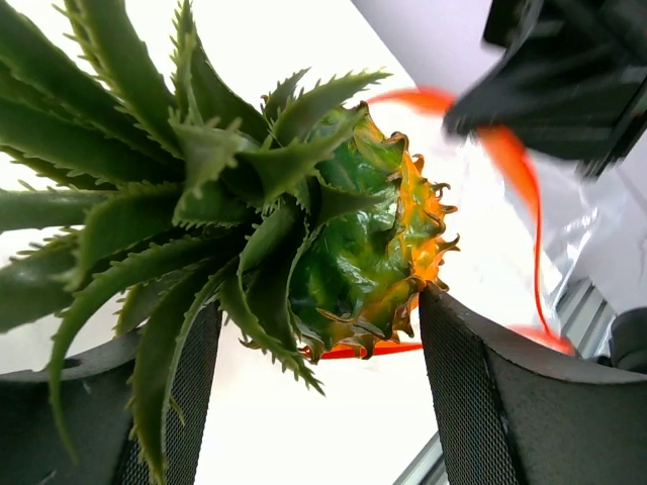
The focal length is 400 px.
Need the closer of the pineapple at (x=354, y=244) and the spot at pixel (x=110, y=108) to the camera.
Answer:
The spot at pixel (x=110, y=108)
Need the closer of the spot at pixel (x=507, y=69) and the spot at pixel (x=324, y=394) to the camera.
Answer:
The spot at pixel (x=507, y=69)
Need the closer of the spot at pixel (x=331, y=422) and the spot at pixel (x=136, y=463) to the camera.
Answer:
The spot at pixel (x=136, y=463)
